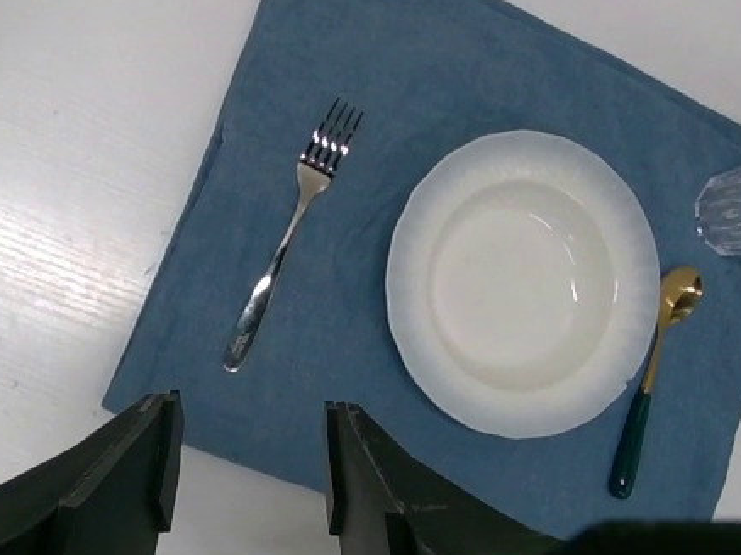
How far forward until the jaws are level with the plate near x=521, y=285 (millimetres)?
The plate near x=521, y=285: 254 millimetres.
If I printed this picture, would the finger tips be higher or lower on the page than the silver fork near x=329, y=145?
In the picture, the finger tips appear lower than the silver fork near x=329, y=145.
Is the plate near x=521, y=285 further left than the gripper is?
Nope.
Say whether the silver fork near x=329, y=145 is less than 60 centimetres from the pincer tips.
Yep.
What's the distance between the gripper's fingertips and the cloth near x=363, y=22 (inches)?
The cloth near x=363, y=22 is 15.2 inches away.
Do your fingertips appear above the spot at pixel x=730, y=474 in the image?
Yep.
